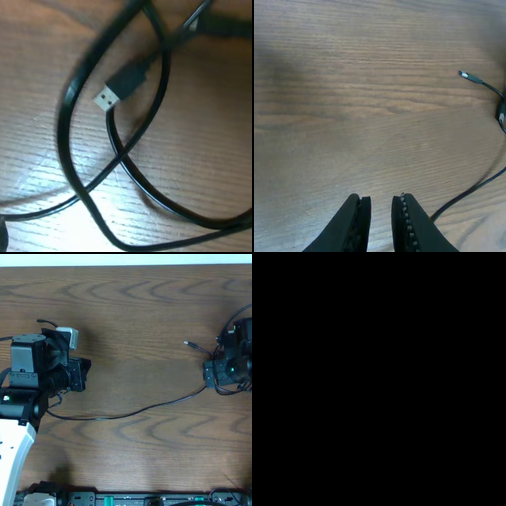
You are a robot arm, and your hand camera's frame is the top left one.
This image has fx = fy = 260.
How much jaw opening does the USB plug @ (116, 89) require? -> 0.016 metres
Range to the USB plug @ (116, 89)? -> 0.160 metres
Actual length of the USB plug @ (116, 89), please. -> 0.039 metres
